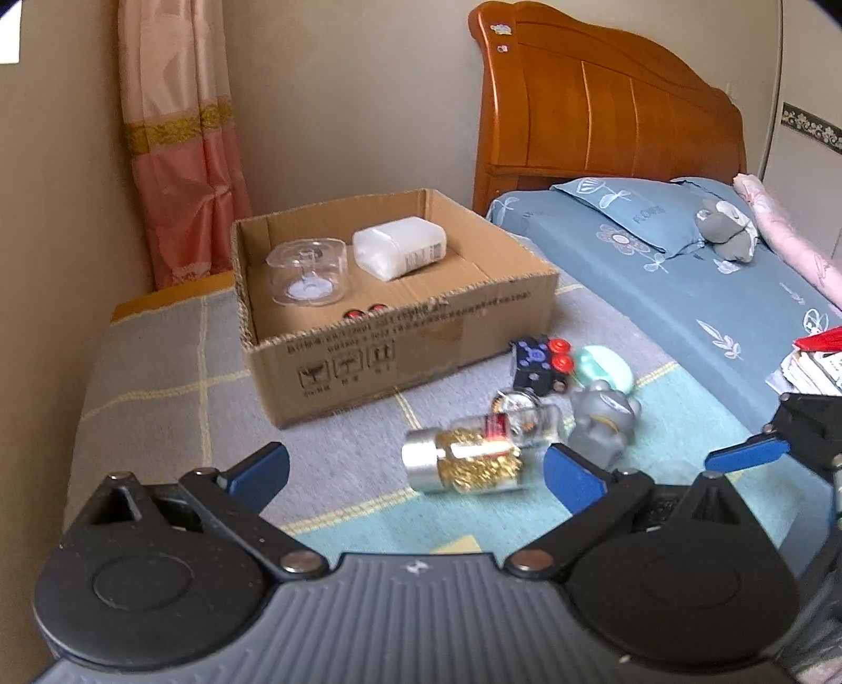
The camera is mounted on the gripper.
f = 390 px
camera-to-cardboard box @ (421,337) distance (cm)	28.1
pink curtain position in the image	(178,143)
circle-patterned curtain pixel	circle-patterned curtain not found
